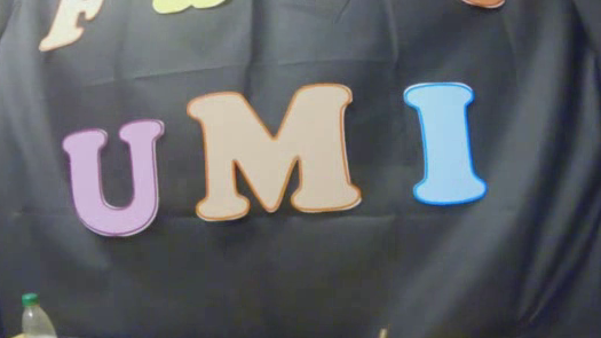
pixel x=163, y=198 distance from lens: 810 mm.
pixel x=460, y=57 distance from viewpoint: 788 mm.
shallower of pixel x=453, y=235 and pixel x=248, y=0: Pixel x=453, y=235.
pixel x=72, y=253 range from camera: 815 mm.
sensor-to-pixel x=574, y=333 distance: 662 mm.
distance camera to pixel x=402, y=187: 765 mm.
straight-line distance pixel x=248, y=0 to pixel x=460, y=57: 532 mm.
